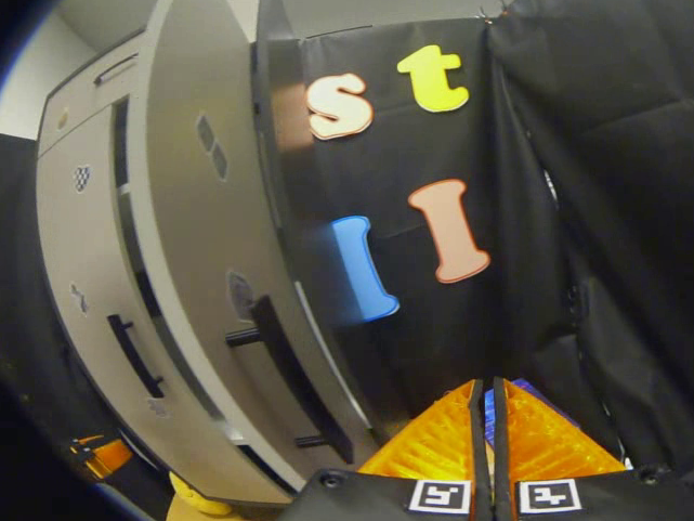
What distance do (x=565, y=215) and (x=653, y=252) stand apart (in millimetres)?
343

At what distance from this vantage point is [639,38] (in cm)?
34.3

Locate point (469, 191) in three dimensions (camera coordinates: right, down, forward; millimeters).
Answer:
(344, -227, 931)

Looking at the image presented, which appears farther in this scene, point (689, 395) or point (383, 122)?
point (383, 122)

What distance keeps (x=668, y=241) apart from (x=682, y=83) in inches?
14.40

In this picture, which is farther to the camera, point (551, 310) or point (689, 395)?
point (551, 310)

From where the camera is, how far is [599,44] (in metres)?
0.460

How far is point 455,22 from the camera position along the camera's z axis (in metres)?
0.950

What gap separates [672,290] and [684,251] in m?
0.128

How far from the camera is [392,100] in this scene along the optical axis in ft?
3.095

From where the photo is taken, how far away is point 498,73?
0.920 m

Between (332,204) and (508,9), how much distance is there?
3.042 feet

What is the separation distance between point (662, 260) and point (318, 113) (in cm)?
98.7

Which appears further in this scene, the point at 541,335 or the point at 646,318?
the point at 541,335

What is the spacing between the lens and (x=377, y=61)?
0.958m

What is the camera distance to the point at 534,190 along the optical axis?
88.3 cm

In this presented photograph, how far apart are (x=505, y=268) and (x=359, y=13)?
114.9 centimetres

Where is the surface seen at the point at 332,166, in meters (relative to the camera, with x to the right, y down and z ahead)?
(-0.050, -0.285, 0.931)

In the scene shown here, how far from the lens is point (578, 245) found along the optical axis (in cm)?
83.0

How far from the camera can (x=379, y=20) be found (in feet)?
3.215

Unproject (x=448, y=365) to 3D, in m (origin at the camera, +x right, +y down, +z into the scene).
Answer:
(0.271, 0.347, 0.932)
